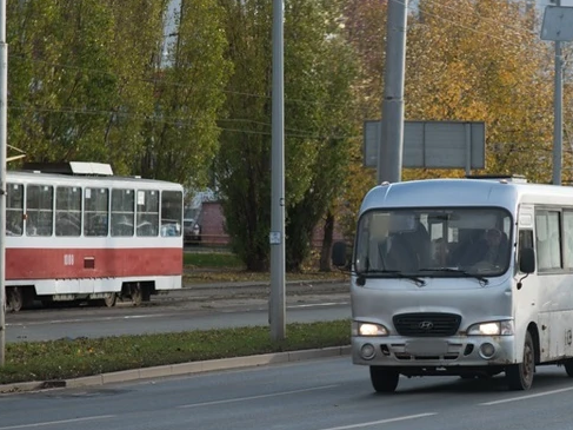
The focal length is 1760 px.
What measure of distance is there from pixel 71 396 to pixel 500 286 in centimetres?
536

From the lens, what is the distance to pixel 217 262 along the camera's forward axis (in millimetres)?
73032

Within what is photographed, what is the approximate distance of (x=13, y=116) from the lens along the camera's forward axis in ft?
167

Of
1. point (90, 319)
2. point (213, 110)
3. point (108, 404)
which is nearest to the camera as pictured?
point (108, 404)

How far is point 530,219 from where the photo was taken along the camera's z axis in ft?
73.1

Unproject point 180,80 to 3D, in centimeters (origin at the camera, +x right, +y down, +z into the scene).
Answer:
(-352, -446, 5880)

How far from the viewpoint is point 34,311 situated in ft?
142

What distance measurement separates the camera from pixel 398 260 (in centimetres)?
2167

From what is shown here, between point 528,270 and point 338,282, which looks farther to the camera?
point 338,282

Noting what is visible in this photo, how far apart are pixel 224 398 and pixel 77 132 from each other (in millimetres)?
33316

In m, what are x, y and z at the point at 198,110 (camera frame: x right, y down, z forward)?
(-2.92, -3.47, 58.52)

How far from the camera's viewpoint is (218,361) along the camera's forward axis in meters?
26.4

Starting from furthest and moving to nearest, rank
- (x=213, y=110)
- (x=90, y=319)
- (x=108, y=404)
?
1. (x=213, y=110)
2. (x=90, y=319)
3. (x=108, y=404)

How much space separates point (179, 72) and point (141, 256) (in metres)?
13.5

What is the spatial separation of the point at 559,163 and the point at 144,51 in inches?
612

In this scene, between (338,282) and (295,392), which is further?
(338,282)

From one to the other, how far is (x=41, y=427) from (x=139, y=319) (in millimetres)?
21938

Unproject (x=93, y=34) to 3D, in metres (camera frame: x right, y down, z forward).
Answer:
(-5.81, -5.42, 53.45)

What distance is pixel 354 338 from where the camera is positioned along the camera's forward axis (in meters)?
21.7

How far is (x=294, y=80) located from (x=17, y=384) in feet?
132

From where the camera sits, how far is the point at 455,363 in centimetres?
2107

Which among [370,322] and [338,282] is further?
[338,282]

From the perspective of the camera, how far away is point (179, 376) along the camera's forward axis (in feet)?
82.1
